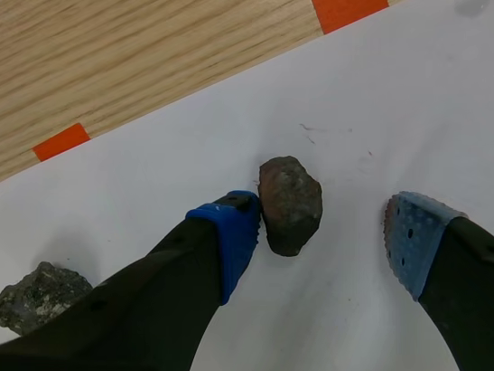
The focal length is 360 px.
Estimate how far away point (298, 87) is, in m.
0.109
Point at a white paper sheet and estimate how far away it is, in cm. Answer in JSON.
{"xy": [433, 100], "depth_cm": 10.8}
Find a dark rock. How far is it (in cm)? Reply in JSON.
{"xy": [291, 195], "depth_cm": 10.3}
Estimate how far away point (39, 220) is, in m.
0.123
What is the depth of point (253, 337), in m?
0.132
